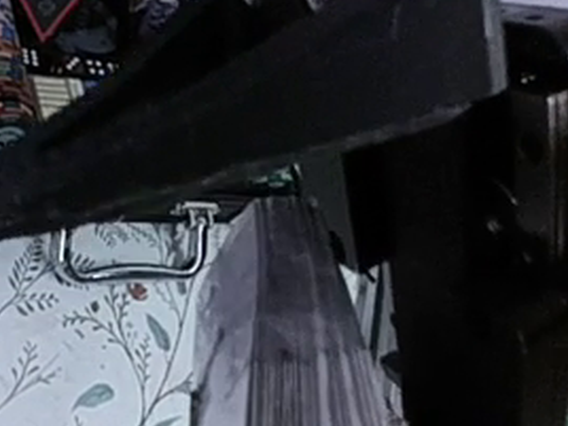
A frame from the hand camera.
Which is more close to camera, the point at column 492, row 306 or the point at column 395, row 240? the point at column 492, row 306
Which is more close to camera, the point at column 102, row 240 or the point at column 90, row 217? the point at column 90, row 217
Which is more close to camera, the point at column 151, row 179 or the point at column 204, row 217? the point at column 151, row 179
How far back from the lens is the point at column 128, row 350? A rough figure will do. 37 cm
